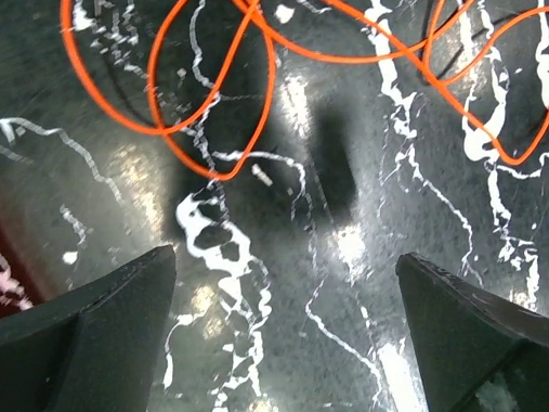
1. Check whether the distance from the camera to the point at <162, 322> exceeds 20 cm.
no
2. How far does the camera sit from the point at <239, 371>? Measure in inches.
~8.3 in
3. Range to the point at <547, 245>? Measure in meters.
~0.201 m
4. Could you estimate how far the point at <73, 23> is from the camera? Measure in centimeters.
~16.0 cm
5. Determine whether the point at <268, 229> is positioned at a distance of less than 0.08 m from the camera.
no
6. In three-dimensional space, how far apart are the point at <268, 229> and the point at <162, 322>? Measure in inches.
~2.7 in
